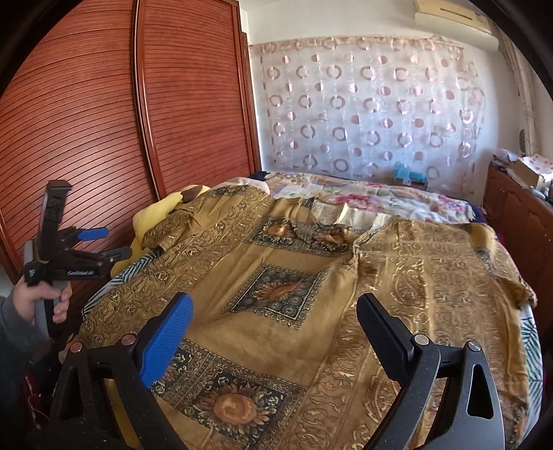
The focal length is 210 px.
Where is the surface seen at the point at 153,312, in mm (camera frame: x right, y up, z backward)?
(-172, -107, -256)

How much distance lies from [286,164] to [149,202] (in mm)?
1694

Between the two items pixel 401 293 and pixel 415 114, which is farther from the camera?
pixel 415 114

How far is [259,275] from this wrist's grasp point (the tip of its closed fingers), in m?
0.174

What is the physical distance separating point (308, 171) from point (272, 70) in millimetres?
1174

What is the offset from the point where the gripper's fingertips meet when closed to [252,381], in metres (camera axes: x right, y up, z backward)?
(-0.023, -0.101, -0.041)

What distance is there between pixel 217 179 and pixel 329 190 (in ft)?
2.100

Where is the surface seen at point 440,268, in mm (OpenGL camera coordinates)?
(250, -48, -253)

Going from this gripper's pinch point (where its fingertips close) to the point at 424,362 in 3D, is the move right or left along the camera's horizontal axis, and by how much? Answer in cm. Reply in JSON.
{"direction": "right", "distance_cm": 5.2}

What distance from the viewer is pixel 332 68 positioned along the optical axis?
4.863 feet

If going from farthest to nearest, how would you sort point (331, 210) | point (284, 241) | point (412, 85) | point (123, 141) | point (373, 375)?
point (412, 85) > point (123, 141) > point (331, 210) > point (284, 241) > point (373, 375)

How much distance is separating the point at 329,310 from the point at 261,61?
8.000 ft

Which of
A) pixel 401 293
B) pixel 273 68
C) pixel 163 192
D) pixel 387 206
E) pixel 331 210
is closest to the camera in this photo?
pixel 401 293

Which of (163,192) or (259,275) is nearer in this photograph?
(259,275)

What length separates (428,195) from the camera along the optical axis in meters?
1.072

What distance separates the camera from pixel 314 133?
1.923m

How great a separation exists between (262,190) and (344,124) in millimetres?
1673

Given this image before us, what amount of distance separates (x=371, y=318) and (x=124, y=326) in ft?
1.037

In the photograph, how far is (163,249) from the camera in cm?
35.5

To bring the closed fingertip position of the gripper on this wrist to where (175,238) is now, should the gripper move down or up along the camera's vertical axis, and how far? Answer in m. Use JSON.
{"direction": "up", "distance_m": 0.033}

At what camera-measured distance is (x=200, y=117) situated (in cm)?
90.6

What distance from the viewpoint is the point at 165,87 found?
676 millimetres

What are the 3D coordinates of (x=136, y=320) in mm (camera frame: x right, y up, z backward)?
(-198, -120, -244)

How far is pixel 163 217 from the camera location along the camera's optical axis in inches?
23.11

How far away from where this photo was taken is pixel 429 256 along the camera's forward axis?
0.917 ft

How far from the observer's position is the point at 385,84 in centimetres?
134.7
